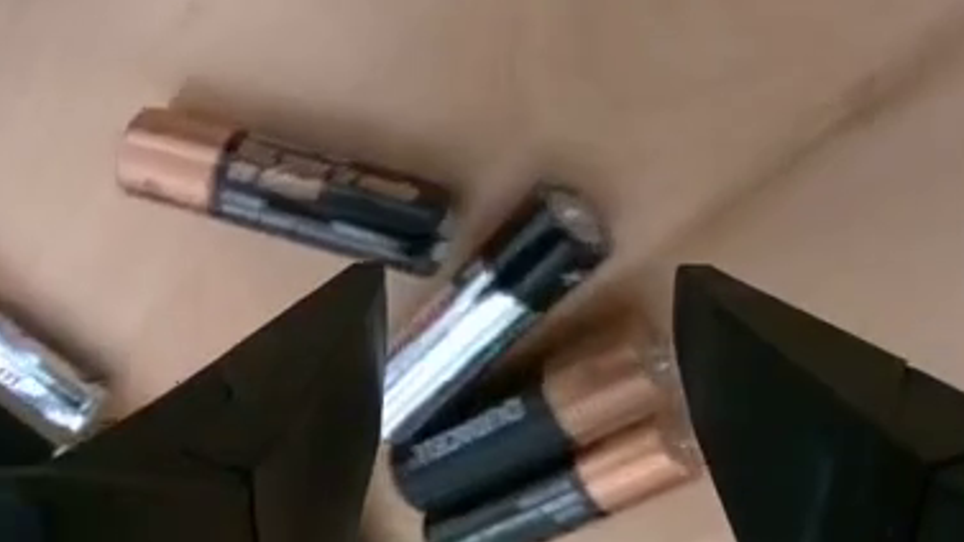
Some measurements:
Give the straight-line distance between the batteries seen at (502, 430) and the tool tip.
~28 mm
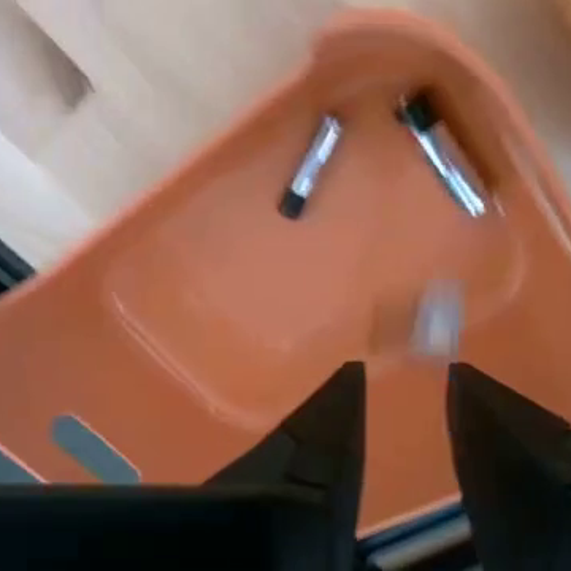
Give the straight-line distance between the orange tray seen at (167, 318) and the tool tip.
~168 mm
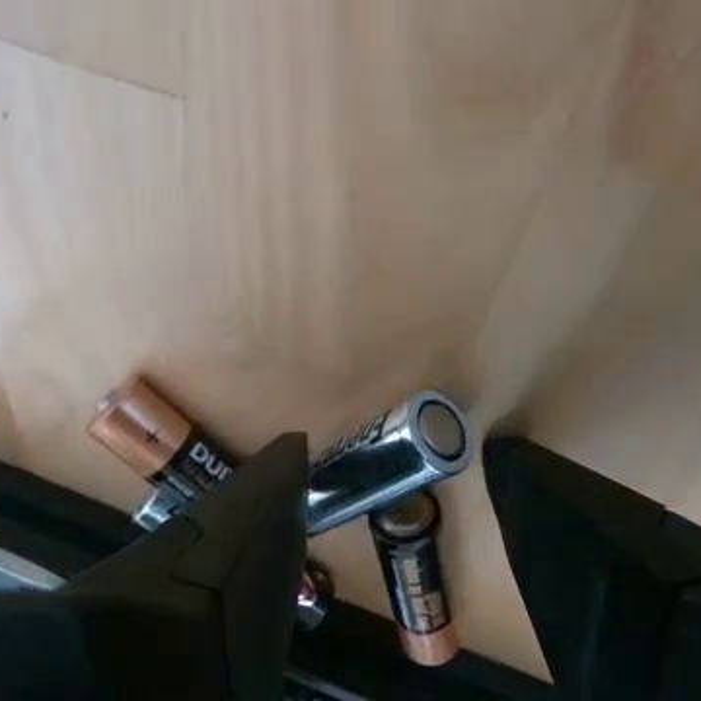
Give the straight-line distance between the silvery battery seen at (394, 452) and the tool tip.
~11 mm
